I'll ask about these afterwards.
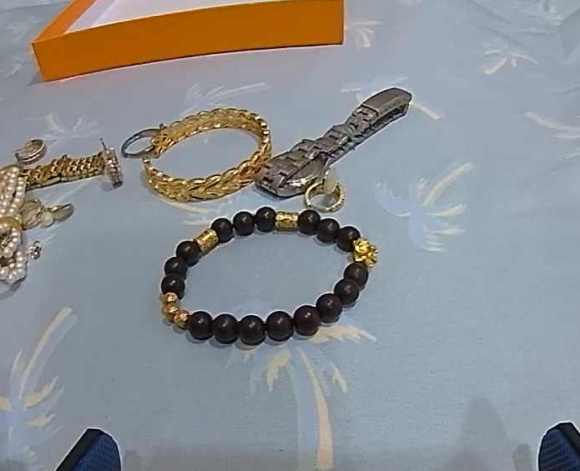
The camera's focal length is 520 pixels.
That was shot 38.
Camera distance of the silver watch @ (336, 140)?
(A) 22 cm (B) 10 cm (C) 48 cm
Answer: (A)
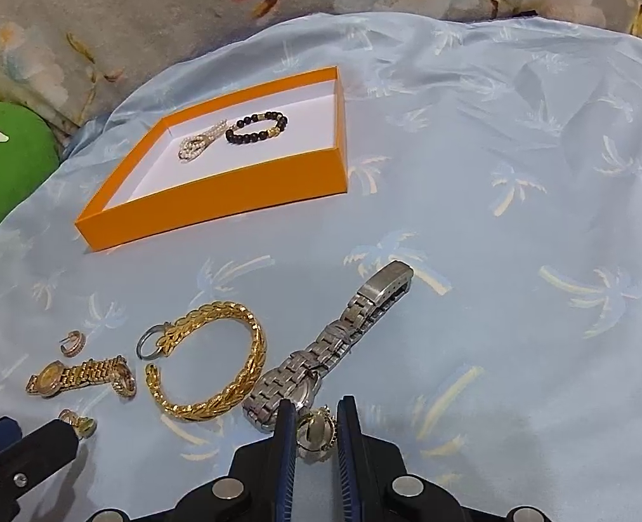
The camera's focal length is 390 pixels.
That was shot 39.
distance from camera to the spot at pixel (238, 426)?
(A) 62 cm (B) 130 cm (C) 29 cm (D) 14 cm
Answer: (D)
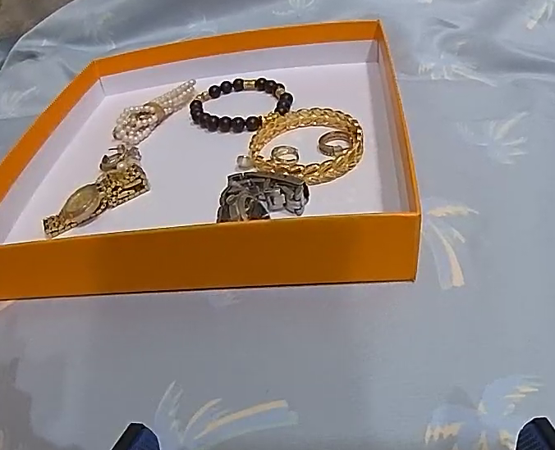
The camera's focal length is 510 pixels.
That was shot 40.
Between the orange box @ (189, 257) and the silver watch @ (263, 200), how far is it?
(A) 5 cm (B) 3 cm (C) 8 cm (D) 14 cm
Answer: (A)
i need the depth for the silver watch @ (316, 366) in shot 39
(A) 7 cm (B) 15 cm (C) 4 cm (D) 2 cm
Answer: (B)
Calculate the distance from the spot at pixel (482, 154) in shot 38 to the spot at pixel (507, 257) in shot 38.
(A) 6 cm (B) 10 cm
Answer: (A)
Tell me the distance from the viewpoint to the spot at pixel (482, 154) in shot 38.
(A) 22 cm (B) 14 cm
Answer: (A)
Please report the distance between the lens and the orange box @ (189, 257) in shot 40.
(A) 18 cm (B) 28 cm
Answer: (A)
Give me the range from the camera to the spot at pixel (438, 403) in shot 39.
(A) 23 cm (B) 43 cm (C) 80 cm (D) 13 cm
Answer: (D)
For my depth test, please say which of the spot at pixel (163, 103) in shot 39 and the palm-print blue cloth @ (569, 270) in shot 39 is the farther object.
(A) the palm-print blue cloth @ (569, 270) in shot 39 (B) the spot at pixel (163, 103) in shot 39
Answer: (B)
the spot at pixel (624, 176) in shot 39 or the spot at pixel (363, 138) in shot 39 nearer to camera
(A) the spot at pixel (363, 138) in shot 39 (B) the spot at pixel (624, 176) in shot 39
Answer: (B)
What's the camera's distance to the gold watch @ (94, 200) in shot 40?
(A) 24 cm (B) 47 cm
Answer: (A)
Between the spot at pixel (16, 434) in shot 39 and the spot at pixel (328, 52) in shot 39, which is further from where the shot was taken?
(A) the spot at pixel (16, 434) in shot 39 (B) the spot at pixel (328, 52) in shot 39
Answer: (B)
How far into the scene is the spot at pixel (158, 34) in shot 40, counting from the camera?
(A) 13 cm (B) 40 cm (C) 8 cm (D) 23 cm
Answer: (B)
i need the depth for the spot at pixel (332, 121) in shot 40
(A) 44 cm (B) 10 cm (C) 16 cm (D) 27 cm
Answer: (D)
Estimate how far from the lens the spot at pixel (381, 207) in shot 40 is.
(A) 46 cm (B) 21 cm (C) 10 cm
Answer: (B)
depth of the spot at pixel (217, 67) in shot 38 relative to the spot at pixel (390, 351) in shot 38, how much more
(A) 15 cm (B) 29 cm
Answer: (A)
